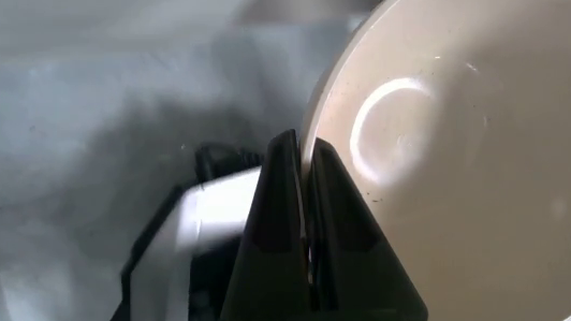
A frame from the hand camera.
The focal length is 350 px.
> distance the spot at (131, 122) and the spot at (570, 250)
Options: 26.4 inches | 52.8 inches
26.4 inches
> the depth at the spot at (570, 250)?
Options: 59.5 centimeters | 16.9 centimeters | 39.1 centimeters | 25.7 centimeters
16.9 centimeters
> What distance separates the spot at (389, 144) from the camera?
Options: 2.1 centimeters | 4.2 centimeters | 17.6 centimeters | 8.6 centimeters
17.6 centimeters
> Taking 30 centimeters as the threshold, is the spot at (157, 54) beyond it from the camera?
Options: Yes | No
Yes
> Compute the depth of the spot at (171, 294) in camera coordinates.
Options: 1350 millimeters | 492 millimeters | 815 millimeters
492 millimeters
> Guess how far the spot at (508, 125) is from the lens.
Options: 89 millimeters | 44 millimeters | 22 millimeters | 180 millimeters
180 millimeters
